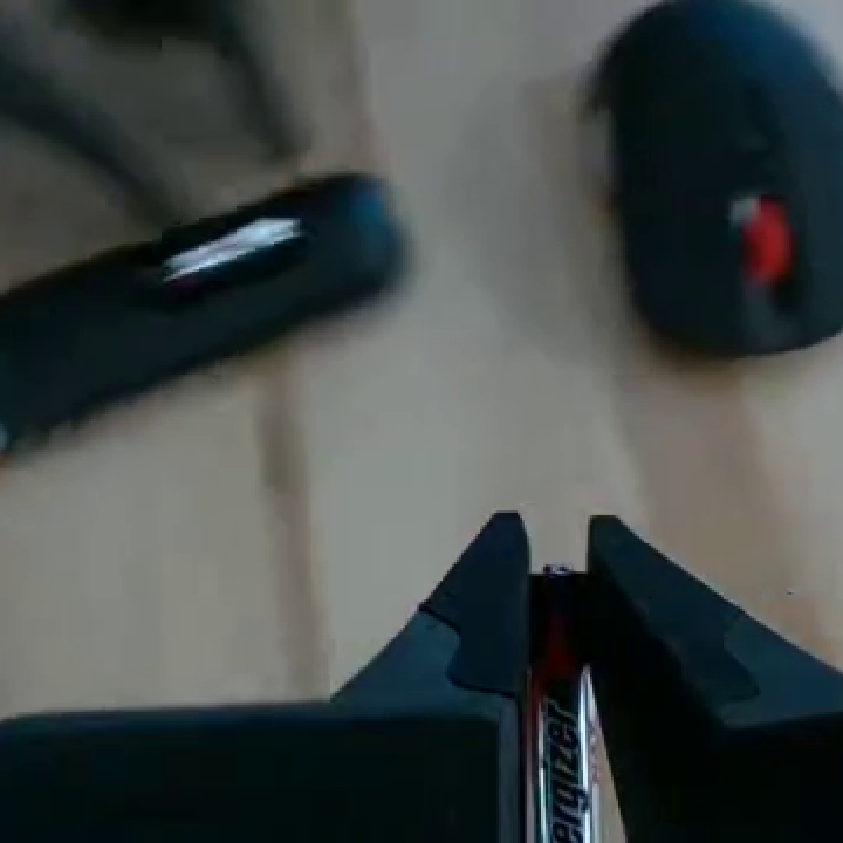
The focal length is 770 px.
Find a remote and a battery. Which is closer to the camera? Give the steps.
Remote: at (134, 317), depth ≈ 18.4 cm
Battery: at (556, 701), depth ≈ 8.9 cm
Depths: 8.9 < 18.4
Answer: battery
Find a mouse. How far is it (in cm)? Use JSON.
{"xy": [738, 200], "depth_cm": 16.3}
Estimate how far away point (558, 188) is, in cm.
20.6
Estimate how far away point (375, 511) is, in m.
0.178
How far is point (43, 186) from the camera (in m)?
0.223
